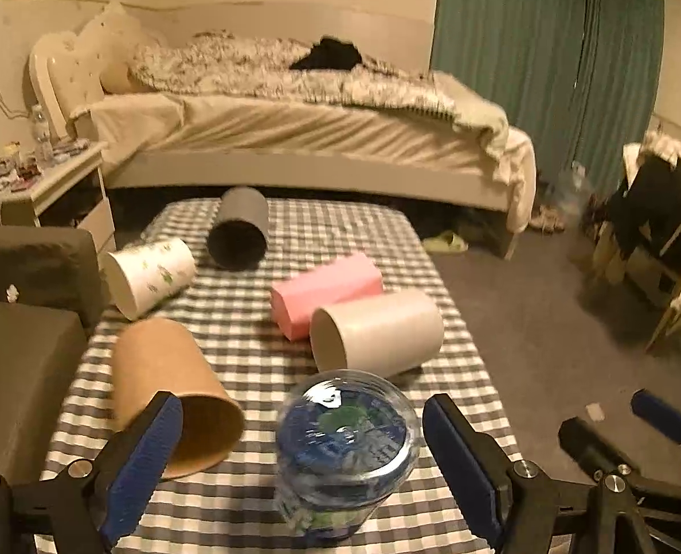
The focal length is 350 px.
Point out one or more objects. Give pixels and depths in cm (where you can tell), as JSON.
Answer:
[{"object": "brown cup", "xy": [160, 357], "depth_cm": 19.4}, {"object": "clear plastic cup", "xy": [345, 458]}]

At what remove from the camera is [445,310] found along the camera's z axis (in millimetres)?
399

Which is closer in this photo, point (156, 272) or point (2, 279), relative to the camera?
point (156, 272)

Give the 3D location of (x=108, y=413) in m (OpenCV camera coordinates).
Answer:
(-0.187, 0.109, 0.226)

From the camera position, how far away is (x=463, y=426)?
3.67 inches

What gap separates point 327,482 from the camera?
130 millimetres

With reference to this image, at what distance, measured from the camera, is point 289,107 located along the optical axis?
3.785 ft

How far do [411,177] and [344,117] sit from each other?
1.138 feet

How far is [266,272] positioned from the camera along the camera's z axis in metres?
0.409

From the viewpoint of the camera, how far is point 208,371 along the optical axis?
0.211m

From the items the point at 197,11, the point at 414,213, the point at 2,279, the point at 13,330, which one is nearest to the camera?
the point at 13,330

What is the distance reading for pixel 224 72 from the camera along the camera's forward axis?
1296mm

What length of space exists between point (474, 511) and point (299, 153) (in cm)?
127.6

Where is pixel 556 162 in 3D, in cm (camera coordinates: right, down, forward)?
(218.6, -116.9, 292.6)

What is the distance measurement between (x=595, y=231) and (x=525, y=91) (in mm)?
1420

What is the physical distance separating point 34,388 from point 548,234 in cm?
253.3

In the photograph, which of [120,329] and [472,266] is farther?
[472,266]

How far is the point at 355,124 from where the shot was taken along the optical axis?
1.216m
